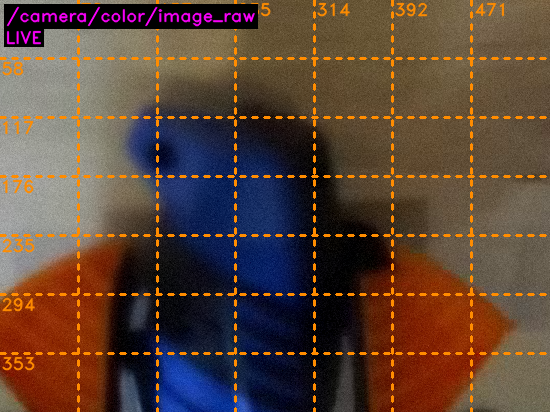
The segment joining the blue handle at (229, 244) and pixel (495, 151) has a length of 7.6 cm.
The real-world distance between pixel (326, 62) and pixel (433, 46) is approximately 2.7 cm.
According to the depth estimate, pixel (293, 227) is 18.3 cm from the camera.
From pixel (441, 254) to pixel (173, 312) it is 7.7 cm.
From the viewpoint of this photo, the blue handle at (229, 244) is 18.5 cm away.
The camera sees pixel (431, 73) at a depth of 19.8 cm.
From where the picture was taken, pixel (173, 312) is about 19.0 cm away.
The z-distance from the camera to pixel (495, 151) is 20.6 cm.
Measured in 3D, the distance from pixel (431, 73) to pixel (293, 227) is 5.5 cm.
